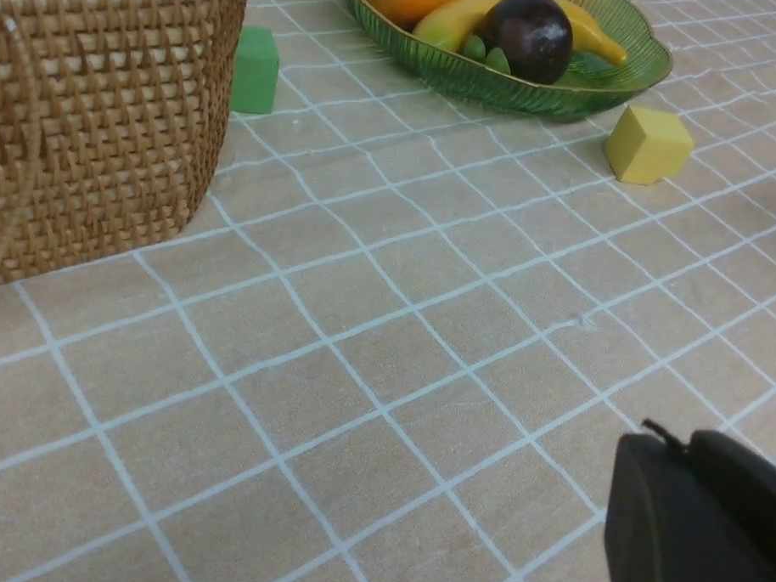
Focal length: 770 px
I'm about to grab the yellow cube. How wide is it in centimetres? Reply in plain English. Answer: That'd be about 5.0 centimeters.
Depth of the yellow cube from the viewer in centimetres? Reply in plain English. Answer: Roughly 48.3 centimeters.
